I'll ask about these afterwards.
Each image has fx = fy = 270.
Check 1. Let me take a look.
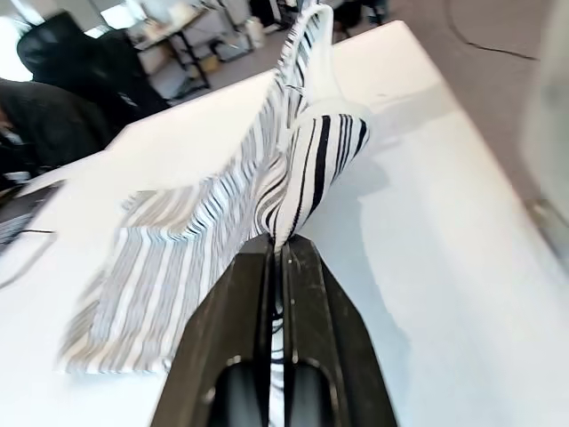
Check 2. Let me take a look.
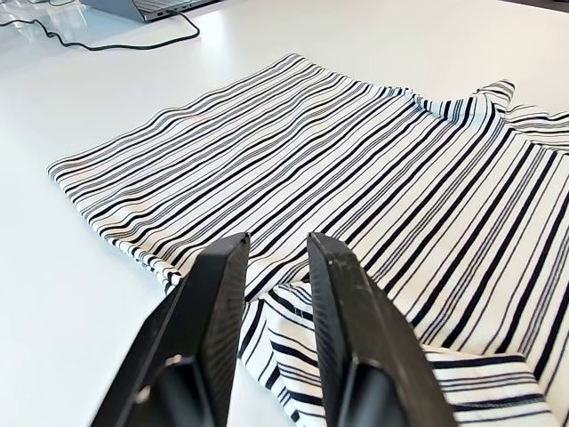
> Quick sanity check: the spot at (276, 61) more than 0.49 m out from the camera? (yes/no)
no
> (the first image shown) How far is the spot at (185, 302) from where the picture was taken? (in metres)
0.256
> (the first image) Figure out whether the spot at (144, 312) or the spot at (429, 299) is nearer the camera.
spot at (429, 299)
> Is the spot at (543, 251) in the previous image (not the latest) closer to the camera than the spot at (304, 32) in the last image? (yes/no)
yes
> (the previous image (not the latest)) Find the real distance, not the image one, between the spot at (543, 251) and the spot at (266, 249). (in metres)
0.237
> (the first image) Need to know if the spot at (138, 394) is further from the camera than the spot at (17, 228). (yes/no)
no
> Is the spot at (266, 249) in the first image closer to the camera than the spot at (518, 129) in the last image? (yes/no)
yes
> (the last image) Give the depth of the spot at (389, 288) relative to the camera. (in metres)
0.160
